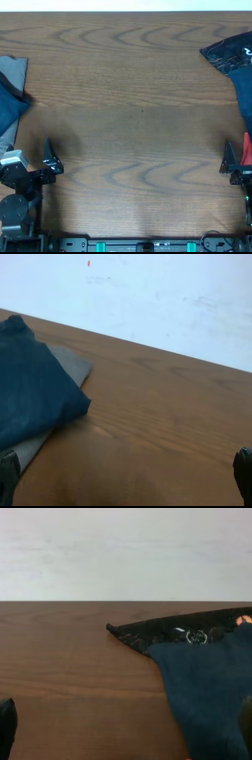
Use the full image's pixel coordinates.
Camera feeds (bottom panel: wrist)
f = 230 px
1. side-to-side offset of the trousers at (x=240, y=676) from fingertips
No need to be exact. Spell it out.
fifteen centimetres to the right
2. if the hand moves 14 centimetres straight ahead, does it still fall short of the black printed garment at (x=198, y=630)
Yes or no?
yes
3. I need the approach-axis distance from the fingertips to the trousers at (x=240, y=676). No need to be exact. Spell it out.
eighteen centimetres
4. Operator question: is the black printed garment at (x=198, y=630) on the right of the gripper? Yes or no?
yes
